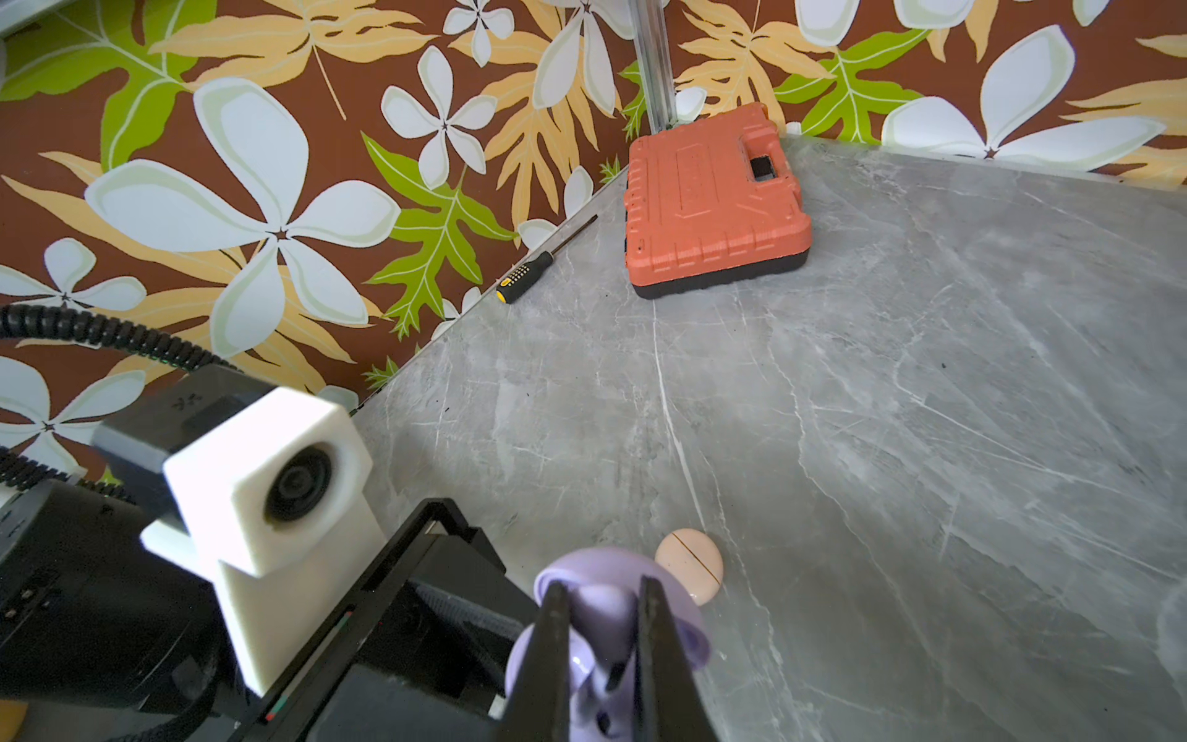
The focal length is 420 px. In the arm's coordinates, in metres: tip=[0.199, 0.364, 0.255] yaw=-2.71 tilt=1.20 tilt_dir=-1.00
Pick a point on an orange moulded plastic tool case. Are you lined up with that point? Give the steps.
Orange moulded plastic tool case: at (719, 225)
Where the gripper would land, going straight down: (595, 609)
Error right in the image ~ 0.081 m
Error up in the image ~ 0.376 m
Image right, in the arm's axes = (cos(yaw), sin(yaw)) = (cos(-2.71), sin(-2.71)) = (-0.908, -0.418)
Image up, in the arm's axes = (-sin(yaw), cos(yaw)) = (0.418, -0.908)
Move = error right * image right + error up * image up = 0.081 * (-0.908, -0.418) + 0.376 * (0.418, -0.908) = (0.084, -0.375) m
Goal = tip + move = (0.199, 0.364) + (0.084, -0.375) = (0.283, -0.011) m
Distance to move = sqrt(0.084**2 + (-0.375)**2) = 0.384 m
Lined up (within 0.02 m)? 0.384 >= 0.02, so no
